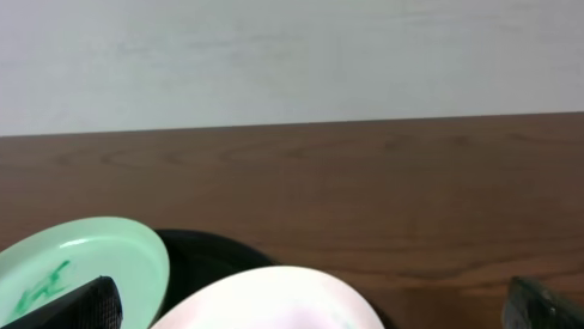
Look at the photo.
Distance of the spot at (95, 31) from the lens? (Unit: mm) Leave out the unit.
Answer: 657
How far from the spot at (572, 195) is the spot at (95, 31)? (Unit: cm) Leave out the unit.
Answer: 72.3
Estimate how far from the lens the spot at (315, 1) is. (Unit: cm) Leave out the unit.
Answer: 56.0
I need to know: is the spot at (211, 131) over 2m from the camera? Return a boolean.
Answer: False
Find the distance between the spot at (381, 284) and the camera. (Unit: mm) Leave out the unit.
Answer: 332
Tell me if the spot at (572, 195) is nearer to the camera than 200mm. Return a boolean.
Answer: False
